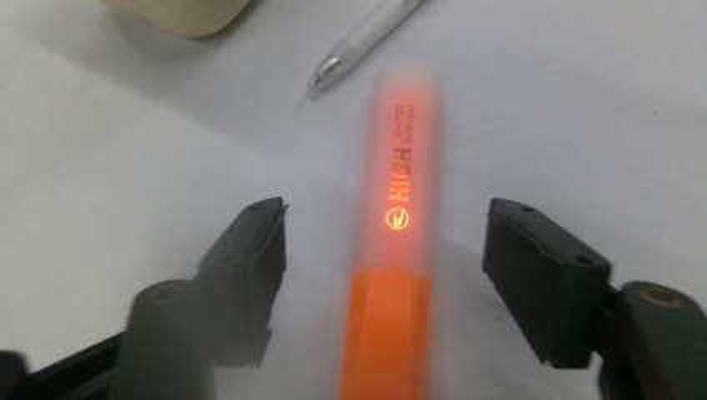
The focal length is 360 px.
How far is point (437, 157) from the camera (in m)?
0.14
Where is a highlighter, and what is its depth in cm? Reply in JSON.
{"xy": [392, 250], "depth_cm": 11.3}
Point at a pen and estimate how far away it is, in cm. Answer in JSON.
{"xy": [359, 42], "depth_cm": 15.2}
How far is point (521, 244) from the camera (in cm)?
8.0
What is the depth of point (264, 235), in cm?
8.0
